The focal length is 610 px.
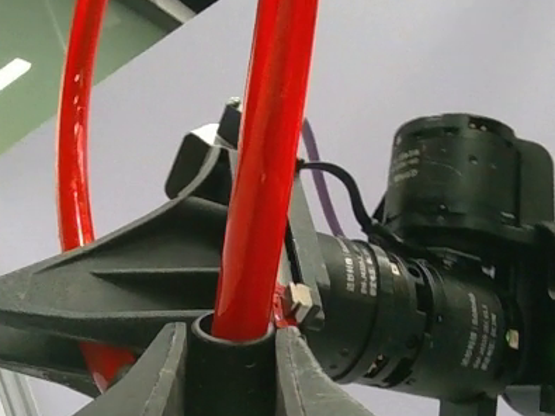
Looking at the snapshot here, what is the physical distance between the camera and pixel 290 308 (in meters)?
0.183

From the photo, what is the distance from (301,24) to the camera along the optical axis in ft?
0.407

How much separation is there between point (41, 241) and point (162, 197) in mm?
198

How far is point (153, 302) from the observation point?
17.8 cm

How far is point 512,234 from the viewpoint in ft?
0.854

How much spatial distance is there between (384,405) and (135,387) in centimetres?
63.3

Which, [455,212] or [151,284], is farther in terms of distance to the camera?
[455,212]

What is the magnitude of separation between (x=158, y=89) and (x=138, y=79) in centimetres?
3.3

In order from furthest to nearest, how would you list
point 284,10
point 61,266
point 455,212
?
1. point 455,212
2. point 61,266
3. point 284,10

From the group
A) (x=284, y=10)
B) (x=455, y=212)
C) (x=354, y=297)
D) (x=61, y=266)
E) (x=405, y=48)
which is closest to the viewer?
(x=284, y=10)

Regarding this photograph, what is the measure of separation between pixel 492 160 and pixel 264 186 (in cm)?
17.4

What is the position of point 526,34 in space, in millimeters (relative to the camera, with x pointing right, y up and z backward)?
(242, 168, -621)

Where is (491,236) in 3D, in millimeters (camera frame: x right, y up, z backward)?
(89, -13, -259)

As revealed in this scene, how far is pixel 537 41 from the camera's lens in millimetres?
618

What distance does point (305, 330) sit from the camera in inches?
8.03

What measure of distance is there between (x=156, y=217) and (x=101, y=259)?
0.083 feet

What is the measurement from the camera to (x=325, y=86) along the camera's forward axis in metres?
0.683

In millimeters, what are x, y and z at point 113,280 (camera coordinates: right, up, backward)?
(-50, -22, -179)

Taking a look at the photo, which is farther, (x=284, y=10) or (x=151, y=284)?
(x=151, y=284)

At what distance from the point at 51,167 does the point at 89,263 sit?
2.314 feet

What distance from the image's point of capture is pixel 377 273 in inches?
8.85

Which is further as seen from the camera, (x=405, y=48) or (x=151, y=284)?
(x=405, y=48)

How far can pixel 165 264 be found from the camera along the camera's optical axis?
19.3 centimetres
